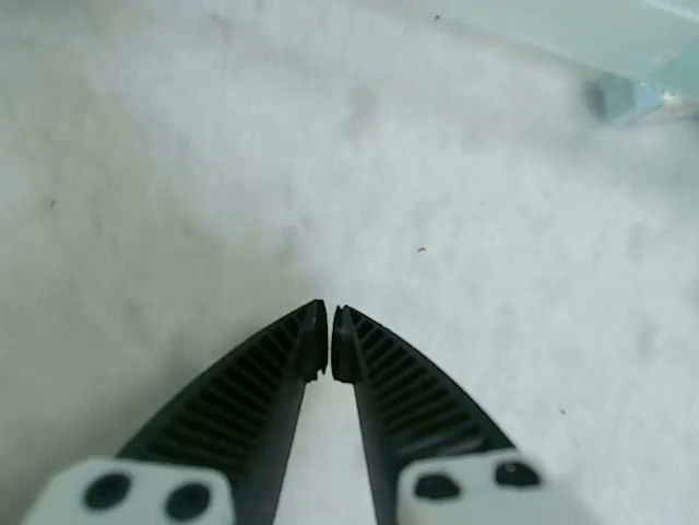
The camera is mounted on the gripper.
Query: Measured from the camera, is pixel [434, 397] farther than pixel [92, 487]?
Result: yes
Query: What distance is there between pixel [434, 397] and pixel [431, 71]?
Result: 13.8cm
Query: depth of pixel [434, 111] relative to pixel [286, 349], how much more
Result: 7.3cm
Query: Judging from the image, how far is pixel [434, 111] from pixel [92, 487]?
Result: 16.3cm
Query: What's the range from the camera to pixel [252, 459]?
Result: 8.7cm
